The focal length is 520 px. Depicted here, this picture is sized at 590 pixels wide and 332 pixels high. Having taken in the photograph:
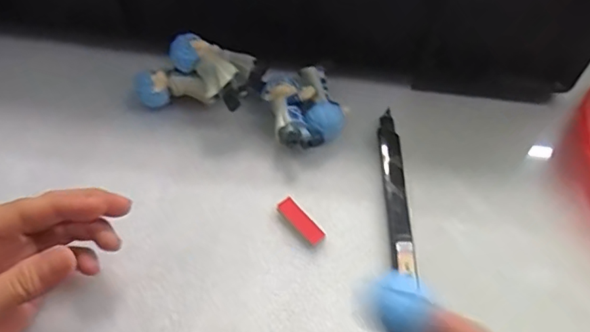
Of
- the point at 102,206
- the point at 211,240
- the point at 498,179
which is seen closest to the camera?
the point at 102,206

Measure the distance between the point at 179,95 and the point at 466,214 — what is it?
225 mm

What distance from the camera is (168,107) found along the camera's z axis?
0.394 meters

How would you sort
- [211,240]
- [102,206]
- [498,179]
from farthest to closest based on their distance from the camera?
[498,179], [211,240], [102,206]

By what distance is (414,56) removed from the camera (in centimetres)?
39.8

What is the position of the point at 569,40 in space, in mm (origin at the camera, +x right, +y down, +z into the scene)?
(195, -89, 368)

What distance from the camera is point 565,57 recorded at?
1.250 feet

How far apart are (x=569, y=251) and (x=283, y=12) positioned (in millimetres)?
258

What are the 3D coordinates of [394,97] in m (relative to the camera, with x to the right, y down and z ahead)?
(0.078, -0.054, 0.406)

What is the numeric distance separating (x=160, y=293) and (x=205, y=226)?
5.1 cm

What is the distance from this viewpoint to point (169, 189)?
0.355 metres

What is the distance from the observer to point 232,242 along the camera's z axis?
33.7cm

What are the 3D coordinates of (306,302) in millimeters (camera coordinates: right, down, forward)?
(7, 82, 314)

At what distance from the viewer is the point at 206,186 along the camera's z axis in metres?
0.359

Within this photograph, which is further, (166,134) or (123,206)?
(166,134)

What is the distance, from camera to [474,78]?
40.5cm

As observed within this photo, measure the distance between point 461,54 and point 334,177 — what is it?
0.136 metres

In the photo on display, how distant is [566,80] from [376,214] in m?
0.191

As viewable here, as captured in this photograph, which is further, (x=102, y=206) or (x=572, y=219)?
(x=572, y=219)

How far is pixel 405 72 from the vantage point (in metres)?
0.411

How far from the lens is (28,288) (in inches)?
9.70

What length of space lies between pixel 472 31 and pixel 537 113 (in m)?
0.089

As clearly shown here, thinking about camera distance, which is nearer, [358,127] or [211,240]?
[211,240]
